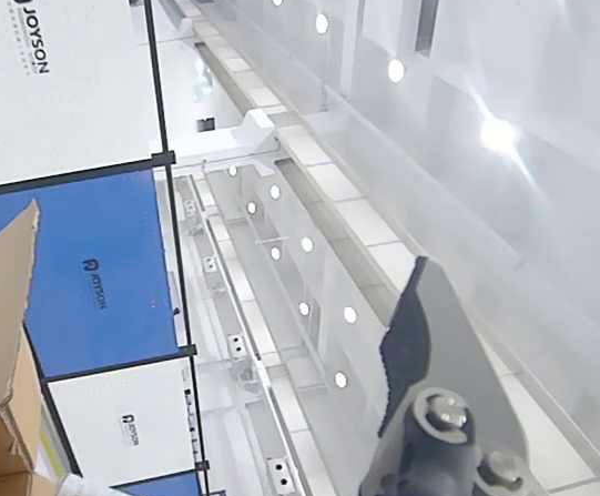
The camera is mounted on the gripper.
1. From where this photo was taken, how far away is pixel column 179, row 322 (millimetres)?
3563 mm
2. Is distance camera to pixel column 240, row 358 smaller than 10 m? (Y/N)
Y
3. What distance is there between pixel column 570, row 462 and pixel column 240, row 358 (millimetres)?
3853 mm
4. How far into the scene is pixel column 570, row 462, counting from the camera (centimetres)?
594.7 cm
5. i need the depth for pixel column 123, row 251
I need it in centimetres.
298.9 cm
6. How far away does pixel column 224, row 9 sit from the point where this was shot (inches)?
377.4 in
